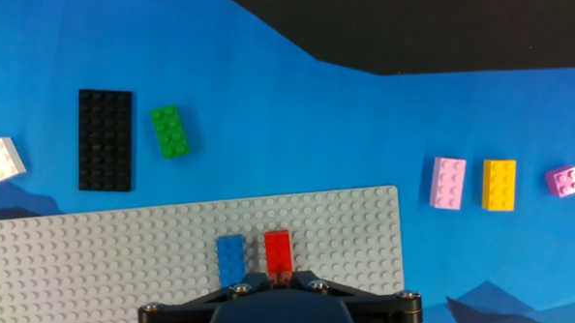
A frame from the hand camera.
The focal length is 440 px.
Prompt: Judge whether point column 309, row 6 lies more than 17 in away from the camera.
Response: no

Prompt: What is the depth value of point column 255, row 35, in inches?
Response: 10.9 in from the camera.

Prompt: what's the real distance point column 357, row 126 to point column 547, row 142
Give it in inches.
Response: Close to 4.9 in.

Prompt: If I'm looking through this camera, how far away is point column 489, row 130, in inches?
Response: Roughly 11.3 in.

